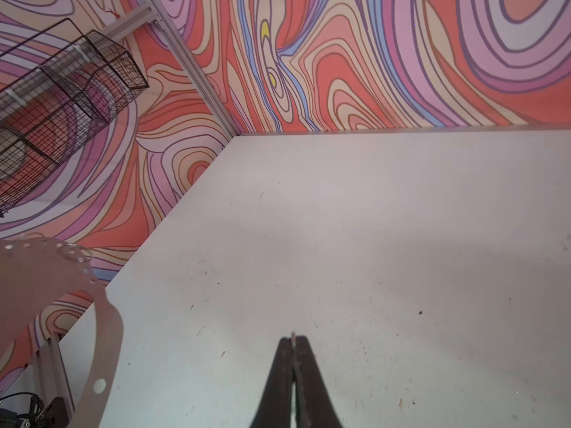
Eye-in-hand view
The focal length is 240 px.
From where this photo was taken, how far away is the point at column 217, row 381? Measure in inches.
14 in
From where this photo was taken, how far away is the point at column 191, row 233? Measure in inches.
24 in
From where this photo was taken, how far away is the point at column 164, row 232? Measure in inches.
26 in
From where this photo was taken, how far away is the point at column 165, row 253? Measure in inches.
24 in
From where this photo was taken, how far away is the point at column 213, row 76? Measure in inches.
29 in
